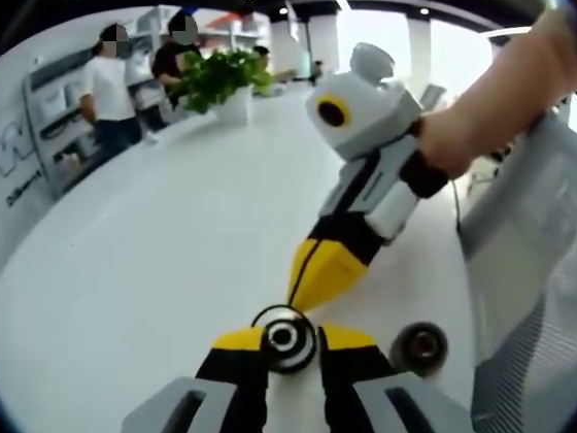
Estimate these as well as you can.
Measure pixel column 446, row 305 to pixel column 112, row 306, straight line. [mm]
337 mm
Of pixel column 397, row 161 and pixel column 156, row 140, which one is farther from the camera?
pixel column 156, row 140
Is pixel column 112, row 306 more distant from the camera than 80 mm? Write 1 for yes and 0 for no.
1
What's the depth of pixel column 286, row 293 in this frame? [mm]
178 mm
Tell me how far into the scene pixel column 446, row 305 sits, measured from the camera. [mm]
142 mm
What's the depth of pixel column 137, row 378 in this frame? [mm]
112 mm
